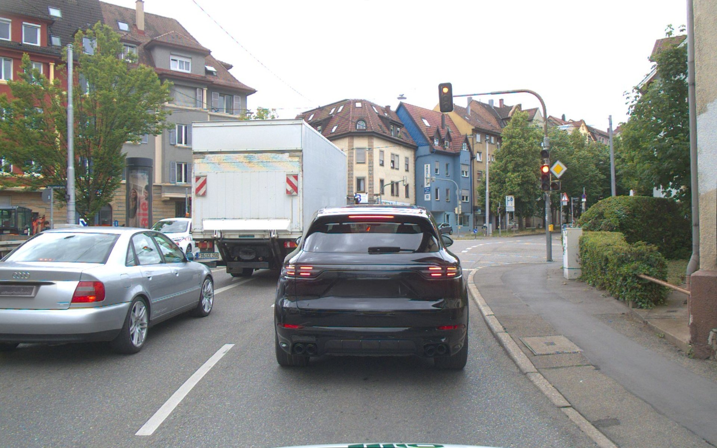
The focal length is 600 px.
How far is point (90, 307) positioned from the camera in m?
6.09

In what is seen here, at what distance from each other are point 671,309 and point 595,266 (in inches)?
128

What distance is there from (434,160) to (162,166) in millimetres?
37238

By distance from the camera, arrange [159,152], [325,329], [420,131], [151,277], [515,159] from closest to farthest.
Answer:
[325,329] < [151,277] < [159,152] < [515,159] < [420,131]

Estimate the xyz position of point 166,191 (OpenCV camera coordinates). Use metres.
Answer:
(-17.13, -2.40, 52.25)

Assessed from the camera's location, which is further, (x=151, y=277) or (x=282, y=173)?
(x=282, y=173)

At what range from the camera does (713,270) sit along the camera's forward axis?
20.6 ft

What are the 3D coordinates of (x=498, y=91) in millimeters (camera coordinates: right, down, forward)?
(4760, -4347, 21384)

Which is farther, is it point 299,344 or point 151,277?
point 151,277

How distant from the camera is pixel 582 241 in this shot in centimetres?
1262

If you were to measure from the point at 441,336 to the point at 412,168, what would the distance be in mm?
73478

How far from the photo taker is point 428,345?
554 cm

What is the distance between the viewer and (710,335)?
621cm

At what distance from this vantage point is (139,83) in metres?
28.3

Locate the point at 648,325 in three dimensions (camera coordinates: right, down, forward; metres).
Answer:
(3.57, 1.26, 7.58)

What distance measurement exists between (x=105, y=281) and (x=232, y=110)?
53401mm

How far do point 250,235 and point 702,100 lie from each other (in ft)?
30.5

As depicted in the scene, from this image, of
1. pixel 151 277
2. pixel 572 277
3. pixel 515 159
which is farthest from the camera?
pixel 515 159

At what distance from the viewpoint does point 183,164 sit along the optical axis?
53421 mm

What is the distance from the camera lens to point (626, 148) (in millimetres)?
17385

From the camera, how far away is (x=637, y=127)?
16.4m

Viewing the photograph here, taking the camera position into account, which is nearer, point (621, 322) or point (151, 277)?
point (151, 277)

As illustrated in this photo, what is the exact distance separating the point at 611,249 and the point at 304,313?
6.28 meters
